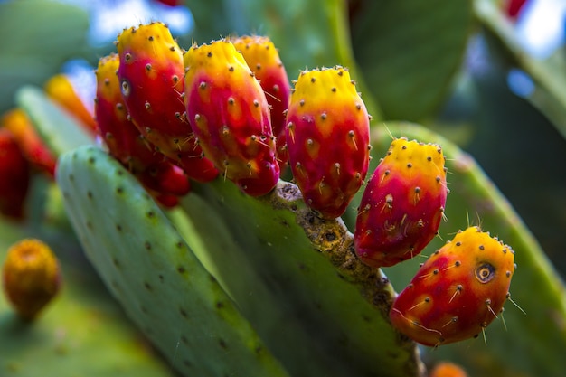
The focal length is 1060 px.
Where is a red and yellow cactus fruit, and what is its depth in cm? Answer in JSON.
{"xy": [159, 96], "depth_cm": 45.2}
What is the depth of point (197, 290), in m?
0.46
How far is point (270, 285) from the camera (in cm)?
49.0
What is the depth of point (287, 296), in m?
0.48
